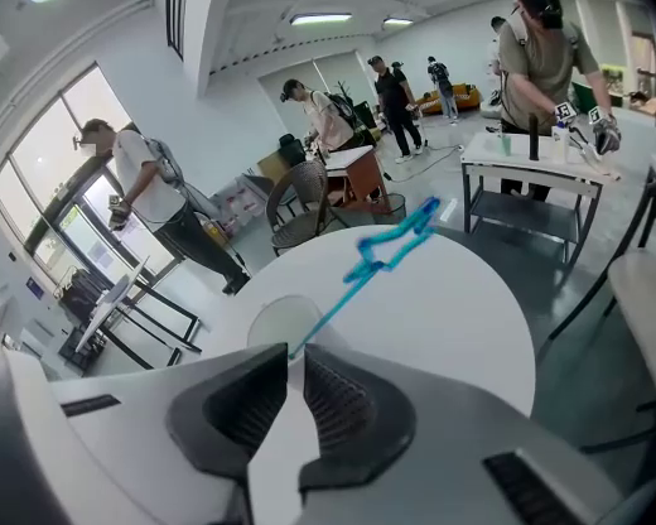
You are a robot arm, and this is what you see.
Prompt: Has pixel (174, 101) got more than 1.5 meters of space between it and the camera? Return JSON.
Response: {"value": true}

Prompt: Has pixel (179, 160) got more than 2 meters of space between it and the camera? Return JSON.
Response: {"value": true}

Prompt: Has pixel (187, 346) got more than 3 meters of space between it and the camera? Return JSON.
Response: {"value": false}

